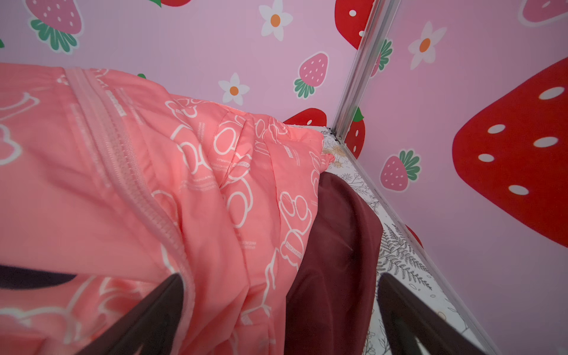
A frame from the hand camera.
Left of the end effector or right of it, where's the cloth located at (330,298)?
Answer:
right
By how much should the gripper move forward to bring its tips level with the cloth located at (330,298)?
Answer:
2.2 inches
